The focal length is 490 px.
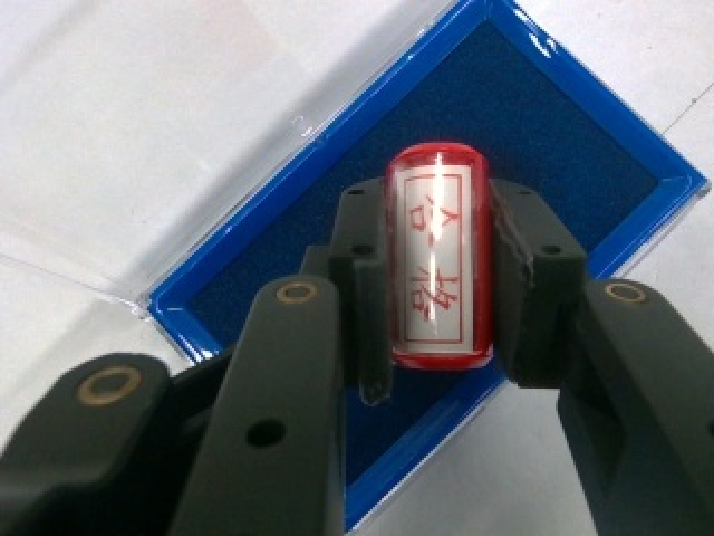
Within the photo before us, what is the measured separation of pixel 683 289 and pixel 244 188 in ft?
0.439

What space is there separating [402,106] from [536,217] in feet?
0.193

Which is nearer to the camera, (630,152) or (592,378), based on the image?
(592,378)

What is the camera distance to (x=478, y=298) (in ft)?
0.330

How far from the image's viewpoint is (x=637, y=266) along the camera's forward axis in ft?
0.440

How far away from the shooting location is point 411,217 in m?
0.103

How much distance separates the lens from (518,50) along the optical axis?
13.0cm

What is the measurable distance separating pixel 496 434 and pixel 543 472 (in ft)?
0.055

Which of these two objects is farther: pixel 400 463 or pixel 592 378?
pixel 400 463

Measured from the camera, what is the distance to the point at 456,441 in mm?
137

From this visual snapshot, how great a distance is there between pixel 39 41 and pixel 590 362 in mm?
191

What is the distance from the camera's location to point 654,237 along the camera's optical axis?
0.122 metres

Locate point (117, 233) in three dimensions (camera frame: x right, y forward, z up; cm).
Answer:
(-7.4, 15.7, 1.1)

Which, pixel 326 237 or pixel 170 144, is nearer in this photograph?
pixel 326 237

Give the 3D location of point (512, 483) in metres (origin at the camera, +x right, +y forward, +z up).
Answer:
(0.044, 0.134, -0.061)

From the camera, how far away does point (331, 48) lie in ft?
0.502

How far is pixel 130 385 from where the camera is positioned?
0.065 metres

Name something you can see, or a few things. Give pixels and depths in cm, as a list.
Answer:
- blue-rimmed ink box (601,146): 12.4 cm
- red stamp (436,255): 10.0 cm
